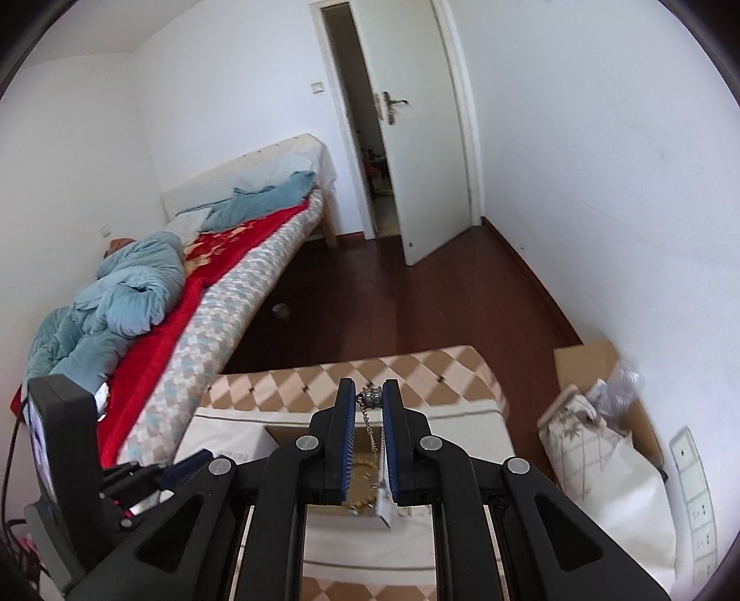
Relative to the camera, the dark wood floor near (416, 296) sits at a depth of 148 centimeters.
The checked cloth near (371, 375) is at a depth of 50 centimeters.
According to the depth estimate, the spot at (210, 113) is 162 centimeters from the camera.
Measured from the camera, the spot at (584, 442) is 48 centimeters away.
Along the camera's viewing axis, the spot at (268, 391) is 52 centimeters out.
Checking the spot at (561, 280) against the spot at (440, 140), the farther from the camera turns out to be the spot at (440, 140).
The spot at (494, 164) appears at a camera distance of 152 centimeters.
